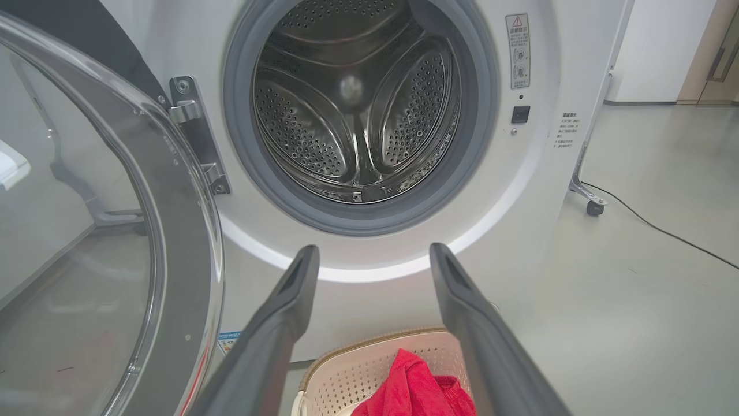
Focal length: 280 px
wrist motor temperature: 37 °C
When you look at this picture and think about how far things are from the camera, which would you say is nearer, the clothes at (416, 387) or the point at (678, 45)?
Looks like the clothes at (416, 387).
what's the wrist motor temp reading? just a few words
37 °C
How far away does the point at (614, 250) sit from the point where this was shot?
About 816 mm from the camera.
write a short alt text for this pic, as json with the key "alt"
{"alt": "a robot gripper in front of an open front-load washing machine, with a laundry basket below"}
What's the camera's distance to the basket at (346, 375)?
430 mm or so.
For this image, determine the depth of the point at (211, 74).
294 mm from the camera.
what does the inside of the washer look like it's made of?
shiny perforated metal
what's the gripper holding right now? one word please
nothing
